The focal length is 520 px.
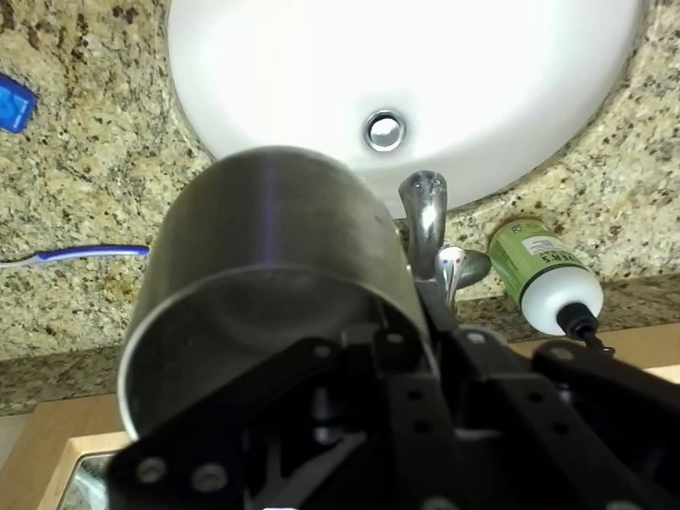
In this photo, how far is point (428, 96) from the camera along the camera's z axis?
497 mm

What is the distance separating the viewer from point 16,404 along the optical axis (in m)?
0.54

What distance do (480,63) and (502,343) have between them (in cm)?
41.8

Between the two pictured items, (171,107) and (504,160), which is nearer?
(171,107)

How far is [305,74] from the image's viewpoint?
0.47m

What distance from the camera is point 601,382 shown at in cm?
11.3

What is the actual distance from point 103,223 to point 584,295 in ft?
1.53

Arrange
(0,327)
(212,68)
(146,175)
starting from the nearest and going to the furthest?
(212,68)
(146,175)
(0,327)

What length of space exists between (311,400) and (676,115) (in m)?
0.55

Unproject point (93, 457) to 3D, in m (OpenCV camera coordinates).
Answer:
(-0.246, 0.203, 0.506)

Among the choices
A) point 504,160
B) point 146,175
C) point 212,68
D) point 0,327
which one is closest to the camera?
point 212,68

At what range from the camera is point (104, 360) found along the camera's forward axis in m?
0.58

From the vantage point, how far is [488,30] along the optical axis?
18.53 inches

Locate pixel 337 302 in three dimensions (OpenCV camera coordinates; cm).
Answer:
(-0.1, 2.0, 21.2)

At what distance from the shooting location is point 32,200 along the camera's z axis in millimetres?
503

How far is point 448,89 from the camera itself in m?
0.49

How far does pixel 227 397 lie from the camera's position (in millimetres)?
101

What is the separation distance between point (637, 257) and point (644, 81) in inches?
7.81

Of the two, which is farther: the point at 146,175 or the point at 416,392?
the point at 146,175

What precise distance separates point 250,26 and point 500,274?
34.2 centimetres

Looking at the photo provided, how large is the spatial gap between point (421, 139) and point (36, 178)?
379 millimetres

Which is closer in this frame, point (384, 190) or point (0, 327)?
point (384, 190)

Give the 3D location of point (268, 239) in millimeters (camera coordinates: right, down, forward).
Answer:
(-18, -4, 132)
